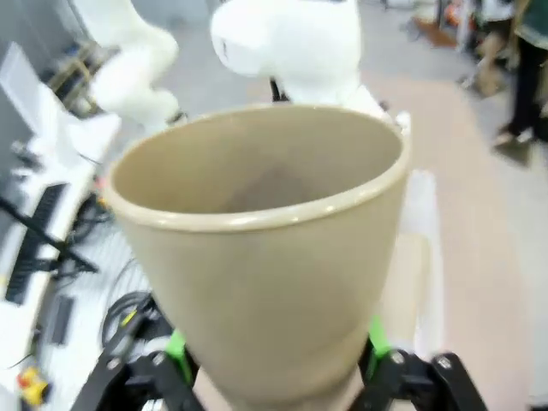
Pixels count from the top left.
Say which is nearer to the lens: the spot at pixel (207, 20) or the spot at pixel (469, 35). The spot at pixel (469, 35) is nearer the lens.
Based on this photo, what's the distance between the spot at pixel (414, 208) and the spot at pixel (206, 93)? The distance is about 7.0 ft.
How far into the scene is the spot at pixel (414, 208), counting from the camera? The camera is 1.7 ft from the spot at pixel (414, 208).
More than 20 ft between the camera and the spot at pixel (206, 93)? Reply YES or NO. NO
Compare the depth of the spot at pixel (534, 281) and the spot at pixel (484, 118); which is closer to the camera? The spot at pixel (534, 281) is closest.
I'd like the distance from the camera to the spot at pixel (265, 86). That's 2.6 ft.
